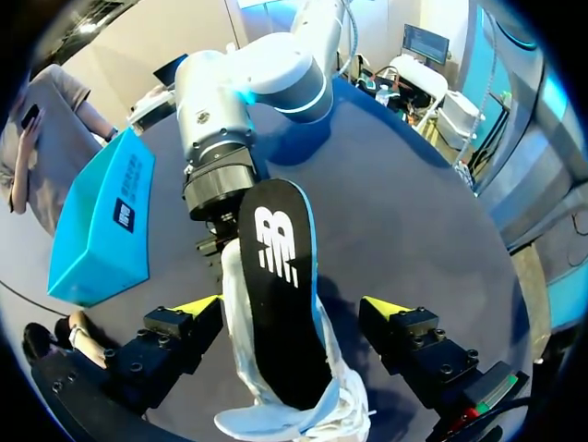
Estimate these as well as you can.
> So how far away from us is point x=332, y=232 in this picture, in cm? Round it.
28 cm
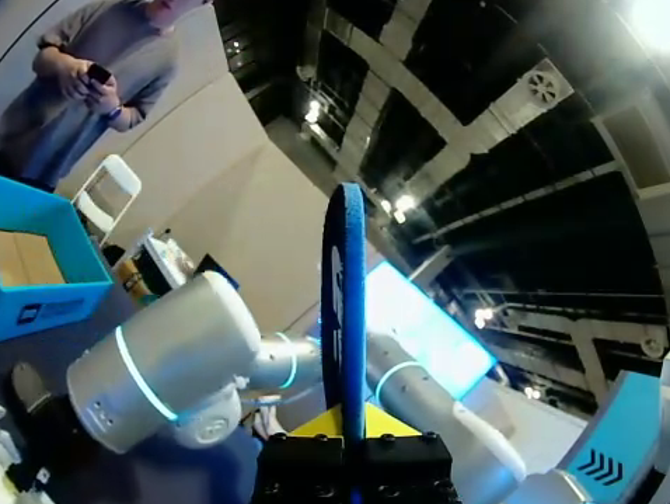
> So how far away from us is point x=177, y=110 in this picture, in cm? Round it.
193 cm
